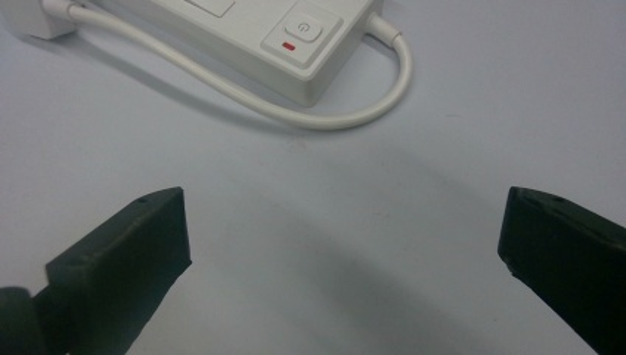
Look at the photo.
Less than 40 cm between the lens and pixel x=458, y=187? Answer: yes
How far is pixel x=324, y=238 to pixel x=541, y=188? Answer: about 11.1 cm
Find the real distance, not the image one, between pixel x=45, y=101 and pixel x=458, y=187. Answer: about 23.4 cm
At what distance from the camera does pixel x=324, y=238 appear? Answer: about 15.2 cm
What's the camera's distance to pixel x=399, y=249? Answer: about 15.0 cm
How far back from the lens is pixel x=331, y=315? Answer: about 14.1 cm
